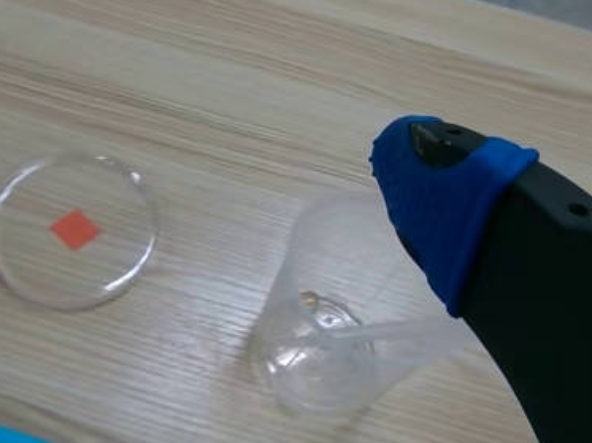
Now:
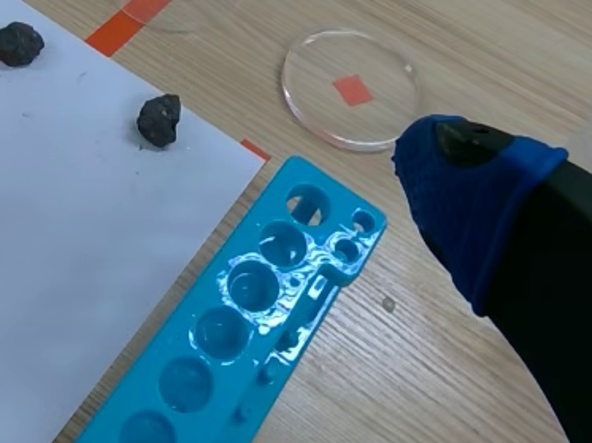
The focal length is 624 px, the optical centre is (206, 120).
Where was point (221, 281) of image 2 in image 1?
out of view
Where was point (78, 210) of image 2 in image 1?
out of view
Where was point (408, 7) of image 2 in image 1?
[131, 102]
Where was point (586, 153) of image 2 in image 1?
[344, 217]
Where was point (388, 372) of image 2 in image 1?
out of view
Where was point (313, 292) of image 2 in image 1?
out of view
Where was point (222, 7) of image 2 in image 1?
out of view
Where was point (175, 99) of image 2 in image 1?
out of view
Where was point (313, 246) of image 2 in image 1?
out of view
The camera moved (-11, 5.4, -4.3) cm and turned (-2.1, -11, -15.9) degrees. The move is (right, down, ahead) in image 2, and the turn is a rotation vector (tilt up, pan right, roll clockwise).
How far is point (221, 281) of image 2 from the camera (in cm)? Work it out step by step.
Same point in image 1: out of view, so can't triangulate
Estimated depth ≈ 23.7 cm
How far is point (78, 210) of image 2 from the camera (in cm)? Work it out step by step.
Same point in image 1: out of view, so can't triangulate
Estimated depth ≈ 32.3 cm
